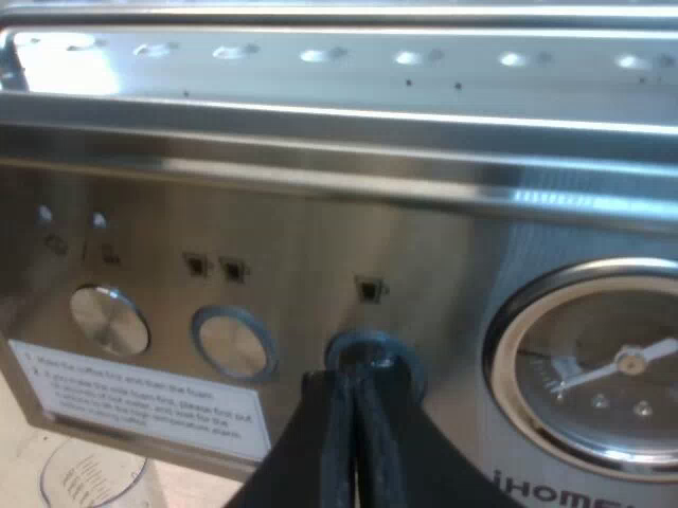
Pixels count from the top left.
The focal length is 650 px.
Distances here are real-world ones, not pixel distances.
The direct distance between point (375, 126) and point (636, 180) works out to 3.9cm.
Comparing how far point (37, 168) and point (50, 315) are from the camera, the nearer is point (37, 168).
The distance from point (614, 487) to point (37, 168) is 12.4cm.
The photo places point (614, 487) at a depth of 11.9cm.
distance from point (484, 145) to point (50, 315) is roughly 11.1cm
